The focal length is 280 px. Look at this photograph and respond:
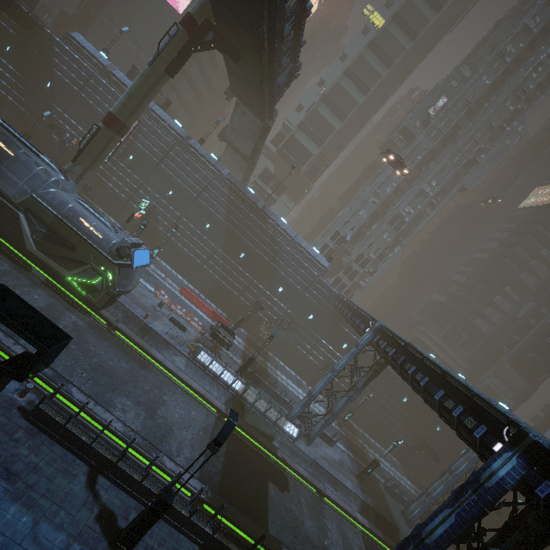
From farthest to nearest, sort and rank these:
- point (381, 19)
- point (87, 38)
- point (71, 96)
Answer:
point (381, 19) → point (87, 38) → point (71, 96)

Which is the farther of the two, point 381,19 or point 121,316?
point 381,19

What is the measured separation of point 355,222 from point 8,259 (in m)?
45.1

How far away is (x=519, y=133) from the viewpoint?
161 feet

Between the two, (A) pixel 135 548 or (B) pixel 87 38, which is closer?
(A) pixel 135 548

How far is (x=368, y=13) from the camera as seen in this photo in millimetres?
49812

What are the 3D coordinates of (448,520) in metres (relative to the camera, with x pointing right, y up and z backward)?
(6.26, -8.87, -9.95)

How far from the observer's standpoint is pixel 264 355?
34.2 metres

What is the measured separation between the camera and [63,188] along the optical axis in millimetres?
21188

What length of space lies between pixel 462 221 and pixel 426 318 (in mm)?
24639

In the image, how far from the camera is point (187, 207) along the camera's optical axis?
34.4 metres

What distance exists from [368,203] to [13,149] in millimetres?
47954

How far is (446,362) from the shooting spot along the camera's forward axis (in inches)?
2067

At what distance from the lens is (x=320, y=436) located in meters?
26.9

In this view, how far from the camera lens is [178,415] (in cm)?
1741

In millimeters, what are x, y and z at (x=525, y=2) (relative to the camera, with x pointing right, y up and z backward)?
(49959, 54415, -54844)

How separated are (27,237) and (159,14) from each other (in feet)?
145

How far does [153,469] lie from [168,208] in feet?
93.0

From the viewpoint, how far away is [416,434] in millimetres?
38719

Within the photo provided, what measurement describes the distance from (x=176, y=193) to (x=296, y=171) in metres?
26.1

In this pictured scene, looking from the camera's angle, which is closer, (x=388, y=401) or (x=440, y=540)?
(x=440, y=540)

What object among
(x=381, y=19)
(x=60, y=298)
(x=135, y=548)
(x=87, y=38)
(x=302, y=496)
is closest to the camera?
(x=135, y=548)

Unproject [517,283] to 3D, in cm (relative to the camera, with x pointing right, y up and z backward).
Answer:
(4585, -154, -5194)
